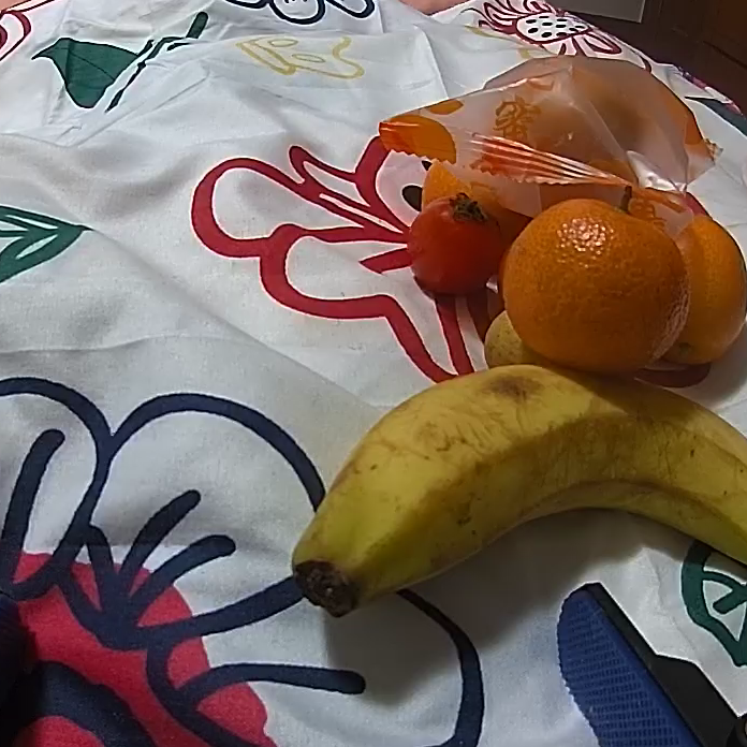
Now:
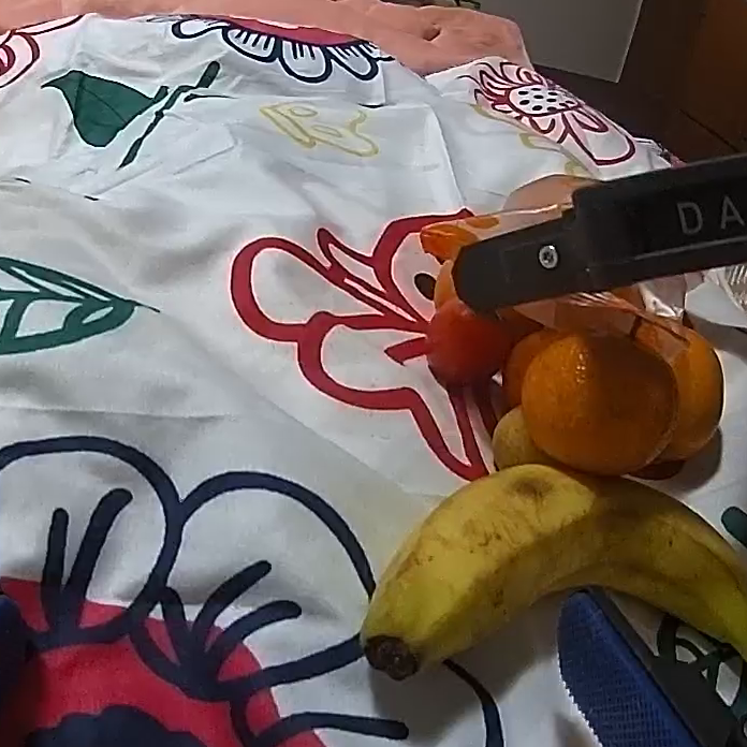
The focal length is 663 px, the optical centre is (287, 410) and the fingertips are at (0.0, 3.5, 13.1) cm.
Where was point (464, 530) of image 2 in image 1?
[418, 434]
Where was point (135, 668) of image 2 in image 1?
[65, 620]
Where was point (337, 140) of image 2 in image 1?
[319, 65]
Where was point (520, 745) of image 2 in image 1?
[501, 703]
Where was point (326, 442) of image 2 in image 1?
[280, 357]
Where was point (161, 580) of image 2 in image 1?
[85, 519]
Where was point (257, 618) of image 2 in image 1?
[188, 558]
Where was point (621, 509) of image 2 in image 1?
[629, 413]
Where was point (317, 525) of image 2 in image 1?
[259, 447]
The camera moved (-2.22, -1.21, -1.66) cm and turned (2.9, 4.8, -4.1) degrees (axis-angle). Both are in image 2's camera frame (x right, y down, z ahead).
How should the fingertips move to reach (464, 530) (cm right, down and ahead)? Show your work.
Same point in image 1: (418, 434)
Lens distortion: small
Corrected for the turn = (418, 434) rotated by (-2.9, -4.8, 4.1) degrees = (358, 474)
Parallax in x = 358 - 464 = -106 px
Pixels from centre = 358 - 287 = 71 px
Depth = (focal length · move right - pixels from centre · move ahead) / parallax = (663 · (-2.22) - 71 · (-1.66)) / (-106) = (-1471.86 - (-117.86)) / (-106) = -1354 / (-106) = 12.8 cm
Right of the camera ≈ 3.5 cm
Down from the camera ≈ 2.4 cm
Offset = (right, down, depth) - fingertips = (3.5, 2.4, 12.8) - (0.0, 3.5, 13.1) = (3.5, -1.1, -0.3) cm
Between the fingers? maybe
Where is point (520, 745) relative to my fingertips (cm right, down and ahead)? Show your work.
Same point in image 1: (501, 703)
Lens distortion: too large to triangulate
Depth by eye ≈ 11.3 cm
Right of the camera ≈ 4.6 cm
Down from the camera ≈ 6.6 cm
Offset = (right, down, depth) - fingertips = (4.6, 6.6, 11.3) - (0.0, 3.5, 13.1) = (4.6, 3.1, -1.8) cm
Between the fingers? no
